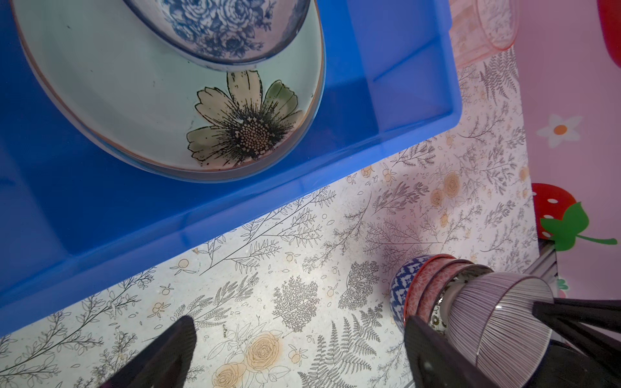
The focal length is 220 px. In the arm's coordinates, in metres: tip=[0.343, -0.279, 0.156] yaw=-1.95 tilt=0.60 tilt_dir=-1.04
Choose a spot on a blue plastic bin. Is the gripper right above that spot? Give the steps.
Blue plastic bin: at (301, 187)
Where the gripper would land: (245, 254)
Error right in the picture ~ 0.021 m
Error up in the picture ~ 0.061 m
Picture right, in the arm's axes = (cos(yaw), sin(yaw)) = (cos(-1.95), sin(-1.95)) = (-0.370, -0.929)
Picture up, in the arm's axes = (-sin(yaw), cos(yaw)) = (0.929, -0.370)
Move = error right * picture right + error up * picture up = 0.021 * (-0.370, -0.929) + 0.061 * (0.929, -0.370) = (0.049, -0.042) m
Target = tip + move = (0.343, -0.279) + (0.049, -0.042) = (0.392, -0.321) m
Distance to move = sqrt(0.049**2 + (-0.042)**2) = 0.065 m
Lined up (within 0.02 m)? 0.065 >= 0.02, so no
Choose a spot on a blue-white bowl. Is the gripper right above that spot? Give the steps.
Blue-white bowl: at (219, 30)
Where the gripper would land: (245, 254)
Error right in the picture ~ -0.027 m
Error up in the picture ~ 0.174 m
Picture right, in the arm's axes = (cos(yaw), sin(yaw)) = (cos(-1.95), sin(-1.95)) = (-0.370, -0.929)
Picture up, in the arm's axes = (-sin(yaw), cos(yaw)) = (0.929, -0.370)
Move = error right * picture right + error up * picture up = -0.027 * (-0.370, -0.929) + 0.174 * (0.929, -0.370) = (0.172, -0.039) m
Target = tip + move = (0.343, -0.279) + (0.172, -0.039) = (0.515, -0.318) m
Distance to move = sqrt(0.172**2 + (-0.039)**2) = 0.176 m
Lined up (within 0.02 m)? 0.176 >= 0.02, so no
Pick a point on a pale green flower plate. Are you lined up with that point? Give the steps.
Pale green flower plate: at (117, 100)
Where the gripper would land: (245, 254)
Error right in the picture ~ -0.094 m
Error up in the picture ~ 0.119 m
Picture right, in the arm's axes = (cos(yaw), sin(yaw)) = (cos(-1.95), sin(-1.95)) = (-0.370, -0.929)
Picture up, in the arm's axes = (-sin(yaw), cos(yaw)) = (0.929, -0.370)
Move = error right * picture right + error up * picture up = -0.094 * (-0.370, -0.929) + 0.119 * (0.929, -0.370) = (0.145, 0.043) m
Target = tip + move = (0.343, -0.279) + (0.145, 0.043) = (0.488, -0.236) m
Distance to move = sqrt(0.145**2 + 0.043**2) = 0.151 m
Lined up (within 0.02 m)? 0.151 >= 0.02, so no
